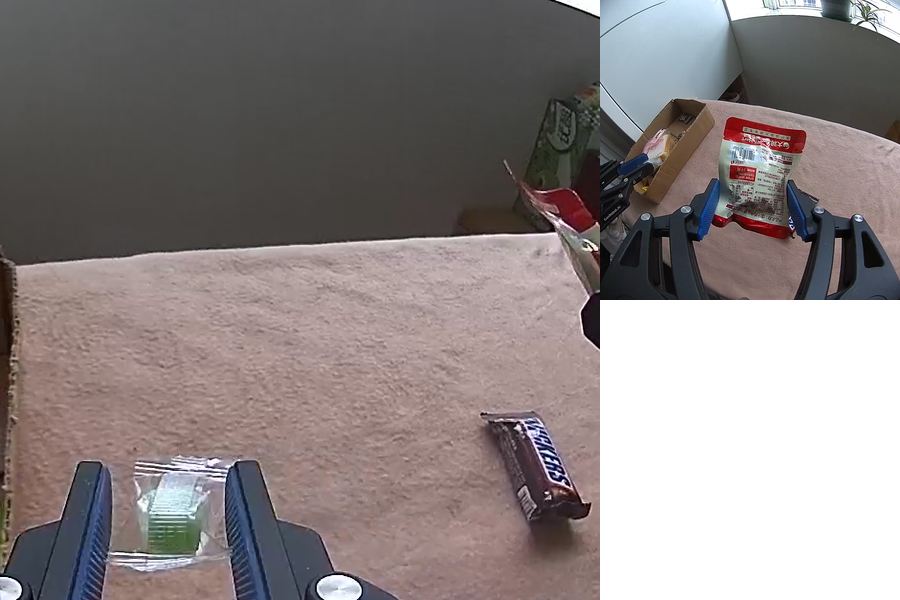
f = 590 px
camera depth of the green sweet at (174, 513) (centimetres): 10.8
camera depth of the pouch at (577, 236) (centimetres): 19.2
camera depth of the surface at (391, 153) (centimetres): 93.2
